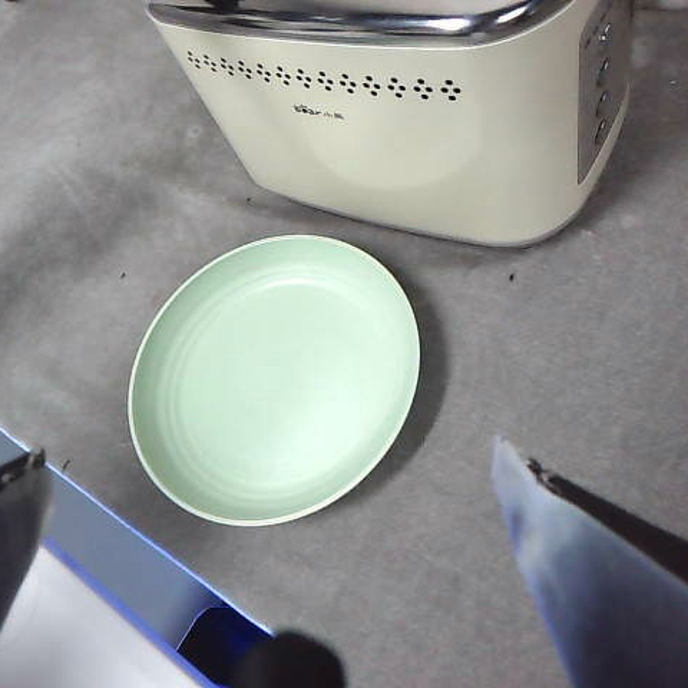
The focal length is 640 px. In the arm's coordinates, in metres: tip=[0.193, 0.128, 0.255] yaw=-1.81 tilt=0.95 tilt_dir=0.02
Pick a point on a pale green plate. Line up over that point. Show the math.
Pale green plate: at (275, 371)
Spot straight below the gripper: (430, 627)
Error right in the image ≈ -0.083 m
Error up in the image ≈ 0.157 m
Image right, in the arm's axes = (cos(yaw), sin(yaw)) = (cos(-1.81), sin(-1.81)) = (-0.237, -0.972)
Image up, in the arm's axes = (-sin(yaw), cos(yaw)) = (0.972, -0.237)
Move = error right × image right + error up × image up = -0.083 × (-0.237, -0.972) + 0.157 × (0.972, -0.237) = (0.172, 0.043) m
Goal = tip + move = (0.193, 0.128) + (0.172, 0.043) = (0.365, 0.171) m
Distance to move = √(0.172² + 0.043²) = 0.177 m
Lined up to begin with (within 0.02 m)? 0.177 ≥ 0.02, so no
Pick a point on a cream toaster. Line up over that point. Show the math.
Cream toaster: at (445, 118)
Spot straight below the gripper: (430, 627)
Error right in the image ≈ 0.047 m
Error up in the image ≈ 0.207 m
Image right, in the arm's axes = (cos(yaw), sin(yaw)) = (cos(-1.81), sin(-1.81)) = (-0.237, -0.972)
Image up, in the arm's axes = (-sin(yaw), cos(yaw)) = (0.972, -0.237)
Move = error right × image right + error up × image up = 0.047 × (-0.237, -0.972) + 0.207 × (0.972, -0.237) = (0.190, -0.095) m
Goal = tip + move = (0.193, 0.128) + (0.190, -0.095) = (0.383, 0.033) m
Distance to move = √(0.190² + (-0.095)²) = 0.212 m
Lined up to begin with (within 0.02 m)? 0.212 ≥ 0.02, so no
